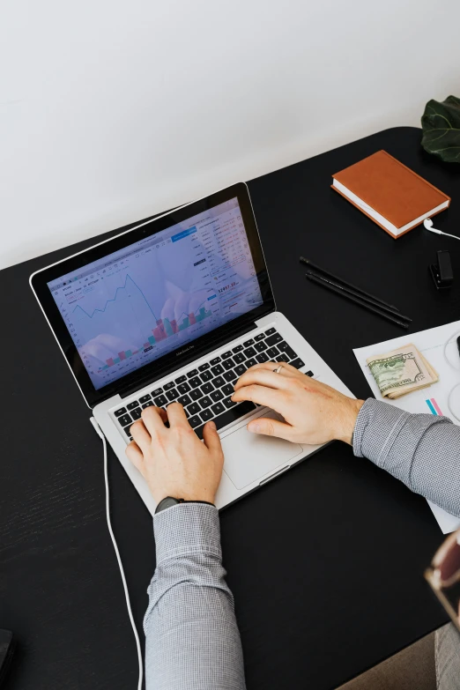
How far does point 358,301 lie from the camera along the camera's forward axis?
113 cm

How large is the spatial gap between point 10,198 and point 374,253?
2.39ft

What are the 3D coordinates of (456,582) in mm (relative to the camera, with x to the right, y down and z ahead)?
(306, 320, 811)

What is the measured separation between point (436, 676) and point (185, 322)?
0.79 meters

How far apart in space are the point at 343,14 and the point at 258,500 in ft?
3.29

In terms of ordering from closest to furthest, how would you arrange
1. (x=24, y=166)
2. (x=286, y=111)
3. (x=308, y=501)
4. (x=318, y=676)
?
(x=318, y=676)
(x=308, y=501)
(x=24, y=166)
(x=286, y=111)

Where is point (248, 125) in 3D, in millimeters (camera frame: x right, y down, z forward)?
(40, -491, 1347)

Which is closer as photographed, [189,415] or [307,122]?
[189,415]

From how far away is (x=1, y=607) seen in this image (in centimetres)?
83

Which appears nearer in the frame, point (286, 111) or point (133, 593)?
point (133, 593)

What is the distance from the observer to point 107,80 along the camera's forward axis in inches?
43.5

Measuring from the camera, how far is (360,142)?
141 cm

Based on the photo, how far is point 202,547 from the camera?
80 cm

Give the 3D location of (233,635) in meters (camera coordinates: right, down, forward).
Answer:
(0.00, 0.36, 0.75)

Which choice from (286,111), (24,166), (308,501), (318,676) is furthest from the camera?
(286,111)

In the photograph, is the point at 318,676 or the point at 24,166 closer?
the point at 318,676

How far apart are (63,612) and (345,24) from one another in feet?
4.03

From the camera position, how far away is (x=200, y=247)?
37.6 inches

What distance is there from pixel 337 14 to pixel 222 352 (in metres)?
0.77

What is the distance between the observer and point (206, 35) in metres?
1.14

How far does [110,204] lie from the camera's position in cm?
130

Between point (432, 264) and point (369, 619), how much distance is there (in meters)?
0.68

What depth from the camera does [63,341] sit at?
0.90 meters
